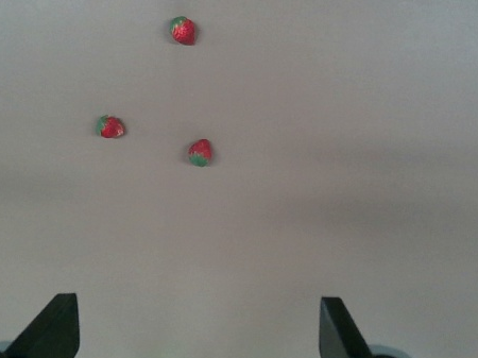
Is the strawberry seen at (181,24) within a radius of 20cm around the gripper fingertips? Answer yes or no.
No.
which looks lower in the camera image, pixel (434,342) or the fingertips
Pixel (434,342).
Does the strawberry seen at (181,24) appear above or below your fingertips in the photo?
Above.
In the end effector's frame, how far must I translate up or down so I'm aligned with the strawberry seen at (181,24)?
18.2cm up.
